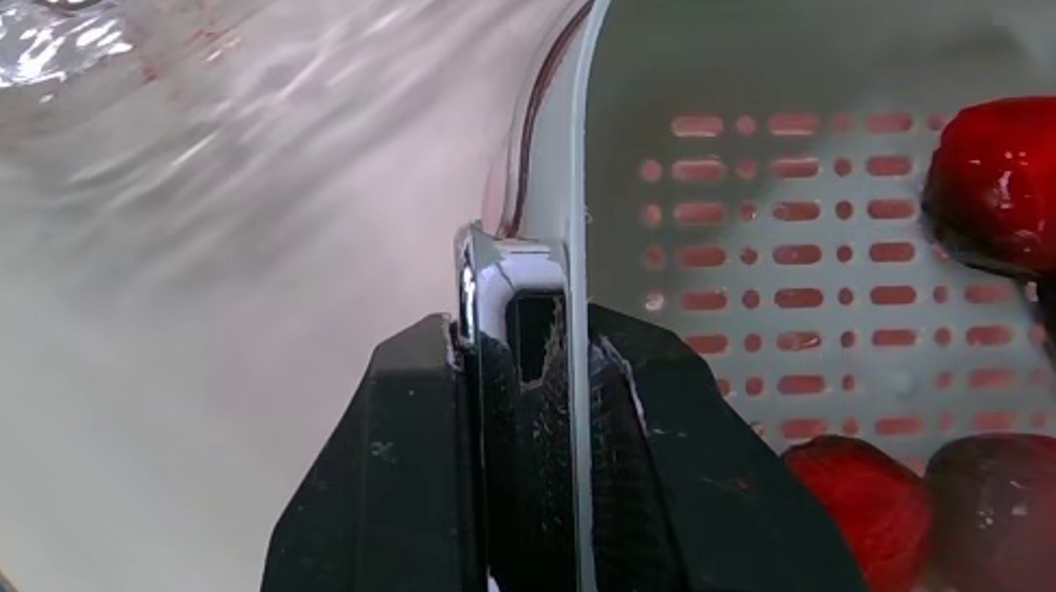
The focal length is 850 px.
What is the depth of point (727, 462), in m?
0.065
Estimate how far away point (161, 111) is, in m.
0.208
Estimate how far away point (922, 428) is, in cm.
14.7
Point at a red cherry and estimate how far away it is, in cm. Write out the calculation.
Position in the image: (1028, 170)
Edges: (994, 270), (1053, 96)
Apparent size = √((1053 − 994)² + (270 − 96)²) = 184 px
Actual size ≈ 2.9 cm
Distance = focal length × actual size ÷ apparent size = 850 × 2.9 ÷ 184 = 13.4 cm
